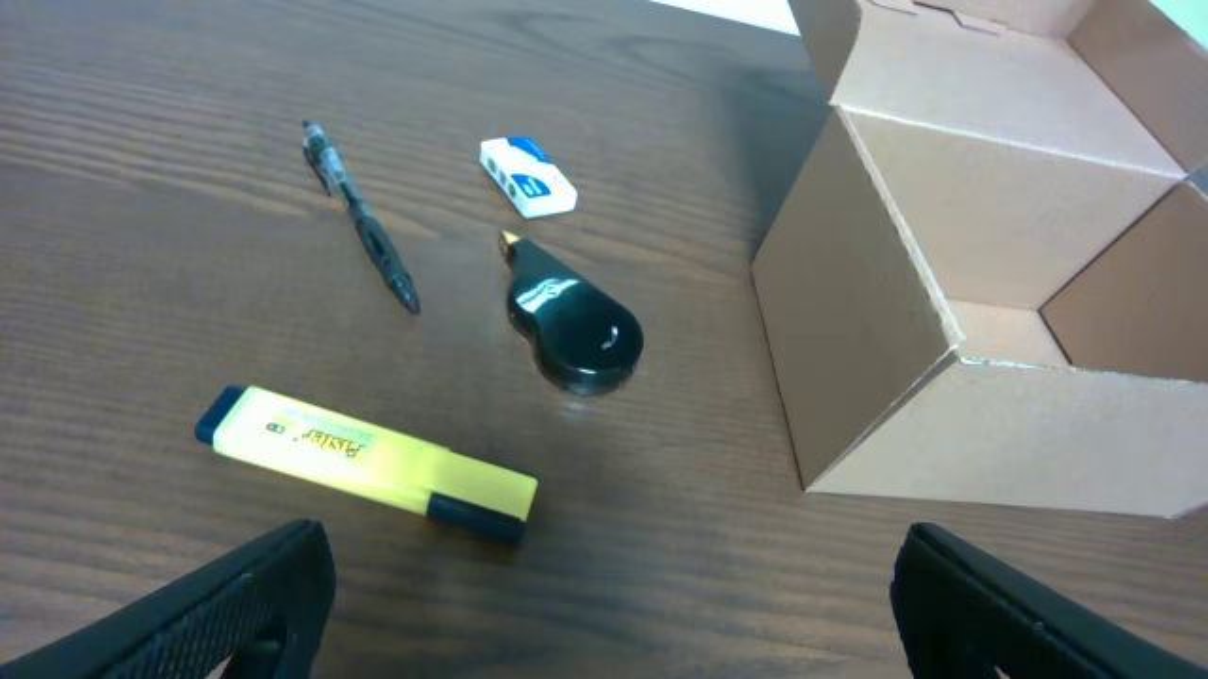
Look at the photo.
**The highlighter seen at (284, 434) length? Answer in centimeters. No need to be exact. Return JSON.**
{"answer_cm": 12}

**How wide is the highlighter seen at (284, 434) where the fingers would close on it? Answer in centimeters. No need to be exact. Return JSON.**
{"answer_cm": 2}

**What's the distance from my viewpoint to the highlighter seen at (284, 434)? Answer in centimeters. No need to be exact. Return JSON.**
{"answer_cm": 21}

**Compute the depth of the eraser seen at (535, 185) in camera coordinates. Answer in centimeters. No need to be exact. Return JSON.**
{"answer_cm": 32}

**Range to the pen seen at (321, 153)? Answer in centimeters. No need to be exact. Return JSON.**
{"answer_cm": 31}

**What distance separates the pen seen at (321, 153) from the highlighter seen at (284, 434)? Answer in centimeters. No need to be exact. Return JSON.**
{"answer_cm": 16}

